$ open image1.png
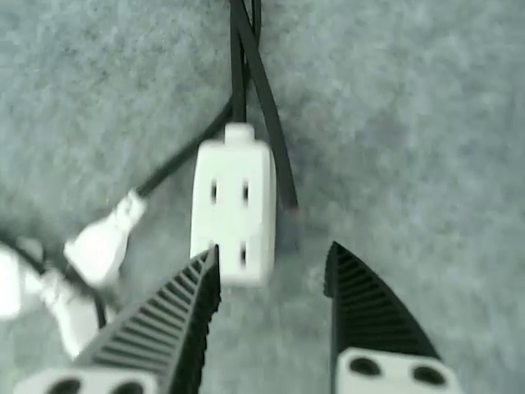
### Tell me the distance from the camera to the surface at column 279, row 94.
~146 mm.

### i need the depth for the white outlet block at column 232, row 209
~138 mm.

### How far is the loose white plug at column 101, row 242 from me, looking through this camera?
~156 mm.

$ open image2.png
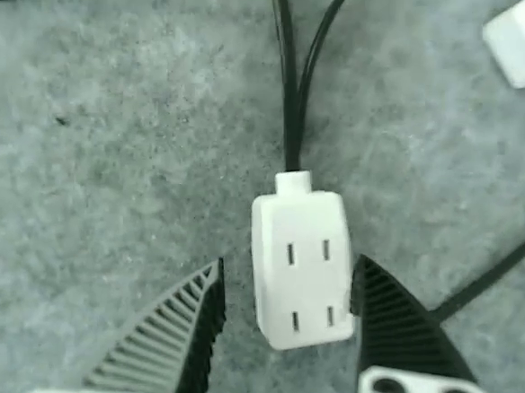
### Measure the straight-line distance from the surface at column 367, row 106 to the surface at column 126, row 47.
~88 mm.

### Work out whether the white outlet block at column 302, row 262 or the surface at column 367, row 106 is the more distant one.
The surface at column 367, row 106.

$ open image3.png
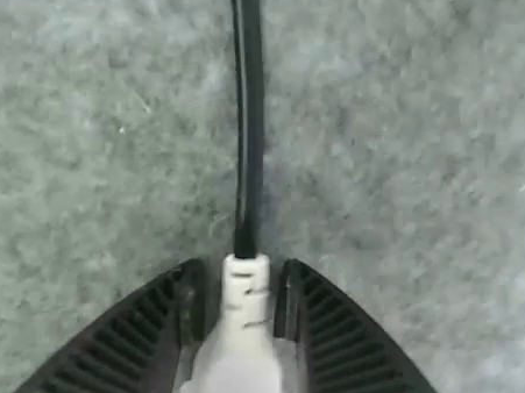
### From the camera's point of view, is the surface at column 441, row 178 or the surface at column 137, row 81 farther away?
The surface at column 441, row 178.

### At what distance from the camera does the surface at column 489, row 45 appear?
~119 mm.

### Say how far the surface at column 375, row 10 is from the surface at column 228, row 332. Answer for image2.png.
~131 mm.

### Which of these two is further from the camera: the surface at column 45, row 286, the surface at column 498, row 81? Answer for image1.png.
The surface at column 45, row 286.

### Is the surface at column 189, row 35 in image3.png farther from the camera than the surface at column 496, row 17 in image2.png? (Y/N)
N.

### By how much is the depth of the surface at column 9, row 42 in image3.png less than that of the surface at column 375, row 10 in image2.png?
58 mm.

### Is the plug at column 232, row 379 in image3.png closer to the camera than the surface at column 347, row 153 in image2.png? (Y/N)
Y.

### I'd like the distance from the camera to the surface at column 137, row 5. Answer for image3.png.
~98 mm.

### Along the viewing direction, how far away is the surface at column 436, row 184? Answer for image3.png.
~127 mm.

